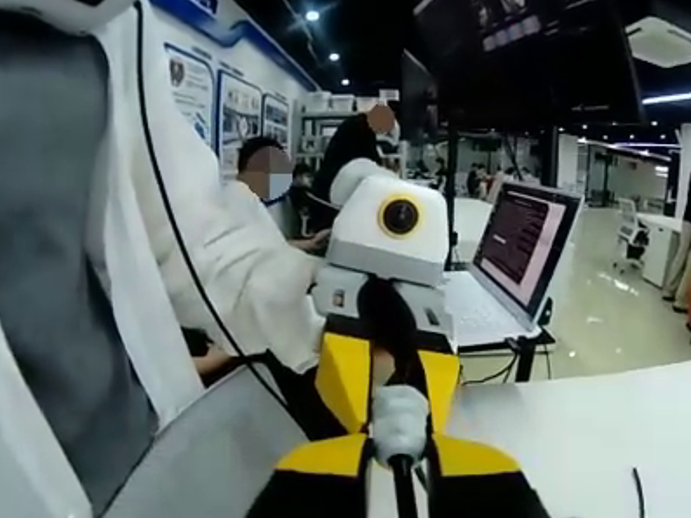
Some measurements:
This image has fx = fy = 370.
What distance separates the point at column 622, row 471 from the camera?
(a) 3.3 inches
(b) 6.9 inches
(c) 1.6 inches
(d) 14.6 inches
(d) 14.6 inches
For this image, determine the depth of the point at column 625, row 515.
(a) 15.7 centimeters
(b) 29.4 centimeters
(b) 29.4 centimeters
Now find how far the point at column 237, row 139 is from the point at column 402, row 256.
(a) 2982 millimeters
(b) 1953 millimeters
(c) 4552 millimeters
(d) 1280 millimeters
(a) 2982 millimeters
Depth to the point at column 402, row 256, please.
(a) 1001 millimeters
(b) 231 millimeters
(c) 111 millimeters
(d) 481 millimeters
(b) 231 millimeters
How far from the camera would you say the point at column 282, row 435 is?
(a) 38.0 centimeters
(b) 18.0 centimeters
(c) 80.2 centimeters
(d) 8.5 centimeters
(a) 38.0 centimeters
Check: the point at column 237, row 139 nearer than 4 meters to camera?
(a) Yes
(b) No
(a) Yes
